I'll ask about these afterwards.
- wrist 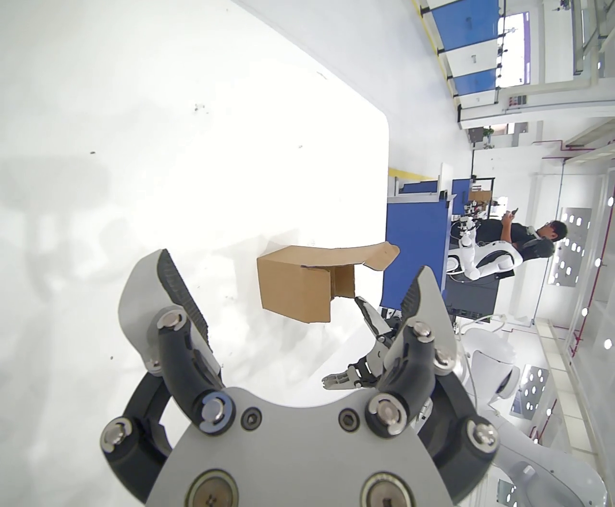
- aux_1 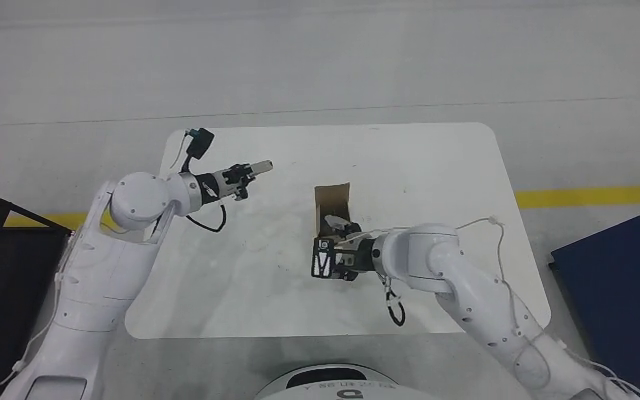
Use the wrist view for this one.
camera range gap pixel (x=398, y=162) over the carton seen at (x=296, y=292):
2491 mm
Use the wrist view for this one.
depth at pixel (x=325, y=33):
1463 mm
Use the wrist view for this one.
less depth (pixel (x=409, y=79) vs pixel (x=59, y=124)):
Pixel (x=59, y=124)
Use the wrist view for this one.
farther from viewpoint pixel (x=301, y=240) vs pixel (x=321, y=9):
Pixel (x=321, y=9)
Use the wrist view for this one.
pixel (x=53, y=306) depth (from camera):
165 mm
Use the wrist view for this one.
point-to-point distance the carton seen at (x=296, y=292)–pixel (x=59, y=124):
266 mm
